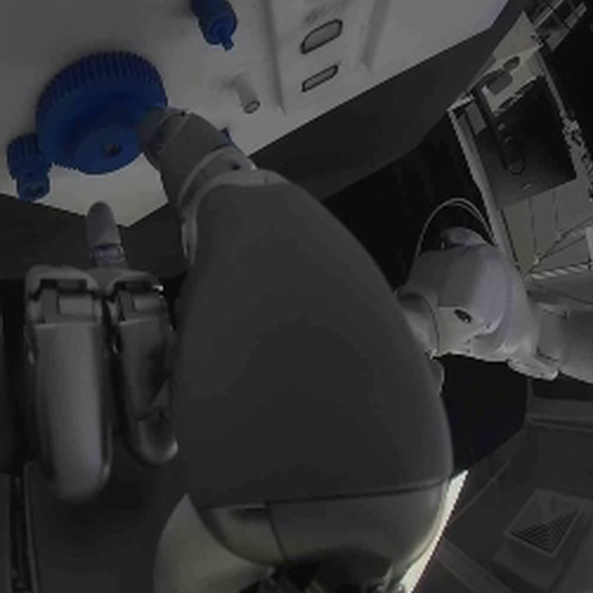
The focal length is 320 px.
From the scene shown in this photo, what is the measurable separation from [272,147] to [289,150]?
31mm

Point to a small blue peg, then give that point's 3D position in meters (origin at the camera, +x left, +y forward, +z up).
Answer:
(211, 15), at (0.025, 0.090, 0.078)

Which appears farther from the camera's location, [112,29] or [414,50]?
[414,50]

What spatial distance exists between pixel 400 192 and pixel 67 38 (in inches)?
54.33

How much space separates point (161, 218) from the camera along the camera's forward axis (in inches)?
11.26

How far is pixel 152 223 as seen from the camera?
28.5 centimetres

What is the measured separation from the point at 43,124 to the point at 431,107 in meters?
0.459

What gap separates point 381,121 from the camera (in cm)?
36.0

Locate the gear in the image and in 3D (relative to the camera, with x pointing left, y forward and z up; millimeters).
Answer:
[100, 107], at (72, 94, 58)

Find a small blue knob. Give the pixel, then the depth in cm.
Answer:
[29, 166], 9.6 cm

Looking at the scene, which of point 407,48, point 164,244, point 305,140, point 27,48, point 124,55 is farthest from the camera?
point 164,244

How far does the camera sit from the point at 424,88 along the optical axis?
0.323 meters

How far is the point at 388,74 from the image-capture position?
0.792 feet

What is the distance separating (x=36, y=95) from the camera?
0.269ft

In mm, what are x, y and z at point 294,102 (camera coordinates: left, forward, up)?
(-3, 193, 100)

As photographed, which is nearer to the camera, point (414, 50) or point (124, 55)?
point (124, 55)

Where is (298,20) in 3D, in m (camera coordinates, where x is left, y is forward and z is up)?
(-0.008, 0.122, 0.097)

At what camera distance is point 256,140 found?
239 mm

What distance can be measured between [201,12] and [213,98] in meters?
0.068

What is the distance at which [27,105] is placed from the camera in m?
0.082
